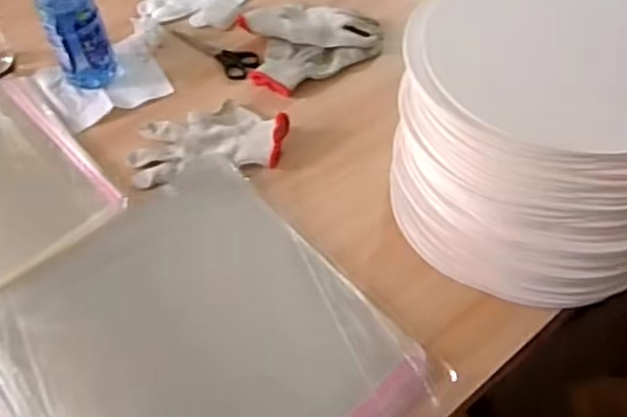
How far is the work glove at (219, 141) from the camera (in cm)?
78.9
